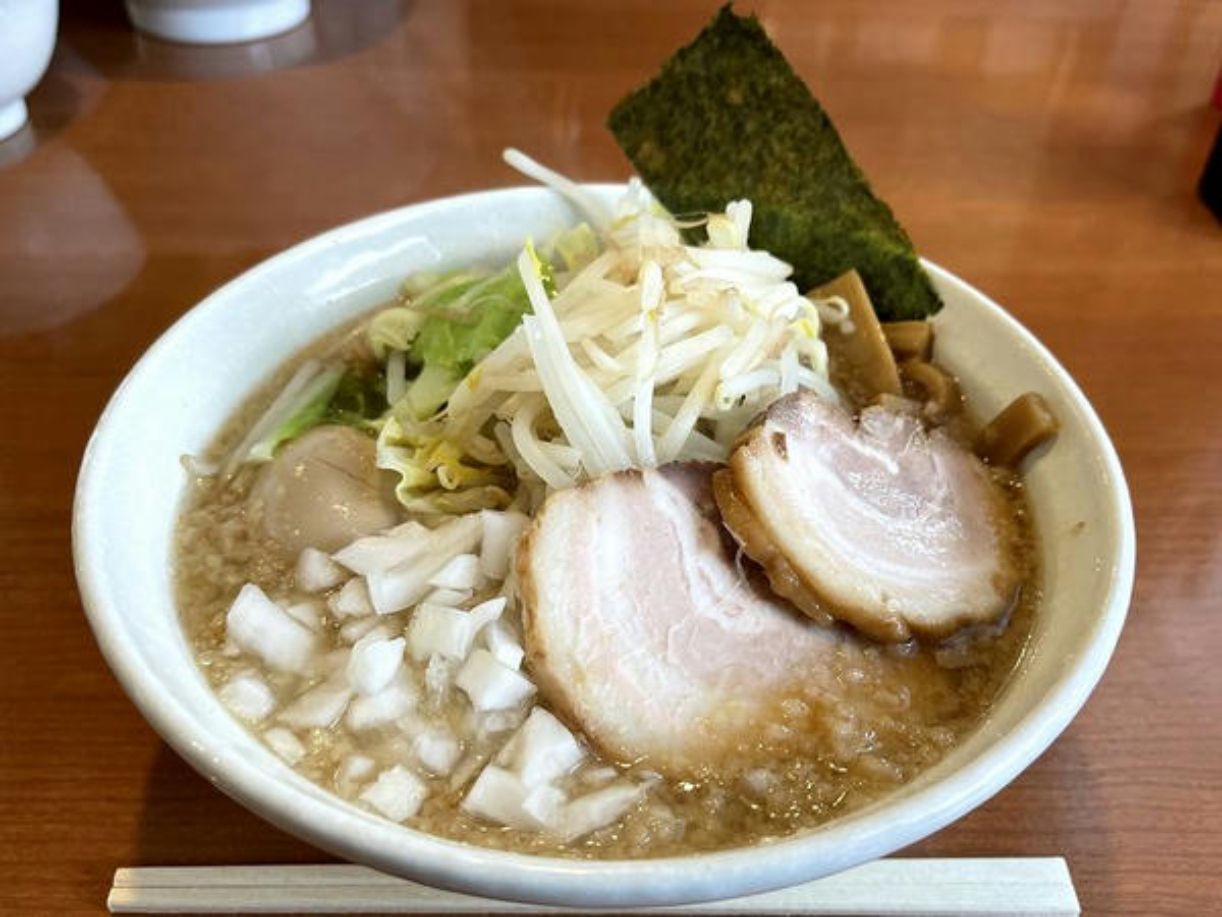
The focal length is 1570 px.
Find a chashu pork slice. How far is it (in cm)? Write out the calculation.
Location: (656, 620)
Edges: (550, 498), (754, 734)
Size in the image = √((754 − 550)² + (734 − 498)²) = 312 px
Real size ≈ 6.2 cm
Depth = focal length × real size ÷ size in the image = 1570 × 6.2 ÷ 312 = 31.2 cm
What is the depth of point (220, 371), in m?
0.373
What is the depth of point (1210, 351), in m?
0.454
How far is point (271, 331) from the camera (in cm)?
38.7
